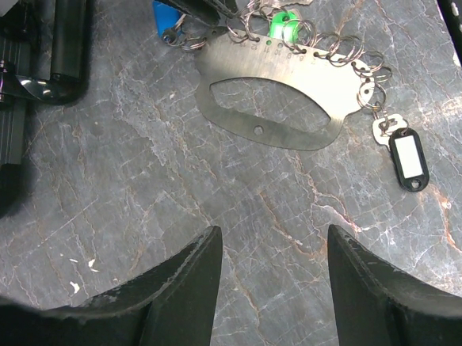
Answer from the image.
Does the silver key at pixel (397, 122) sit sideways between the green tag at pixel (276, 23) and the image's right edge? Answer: yes
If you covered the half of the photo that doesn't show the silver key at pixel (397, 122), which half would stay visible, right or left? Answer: right
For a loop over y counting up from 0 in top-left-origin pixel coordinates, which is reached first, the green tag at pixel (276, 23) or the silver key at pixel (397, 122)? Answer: the green tag
